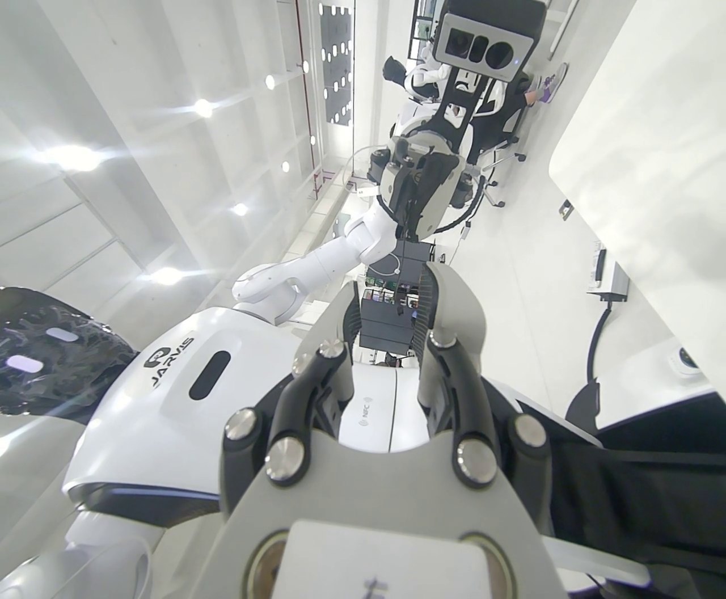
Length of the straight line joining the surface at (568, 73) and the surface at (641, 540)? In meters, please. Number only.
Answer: 2.55
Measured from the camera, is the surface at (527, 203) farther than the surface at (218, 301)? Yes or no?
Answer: no
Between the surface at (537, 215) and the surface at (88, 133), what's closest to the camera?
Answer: surface at (537, 215)
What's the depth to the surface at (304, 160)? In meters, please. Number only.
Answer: 6.81
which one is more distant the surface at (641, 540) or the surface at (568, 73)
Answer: surface at (568, 73)
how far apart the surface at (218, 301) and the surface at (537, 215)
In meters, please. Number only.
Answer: 5.80
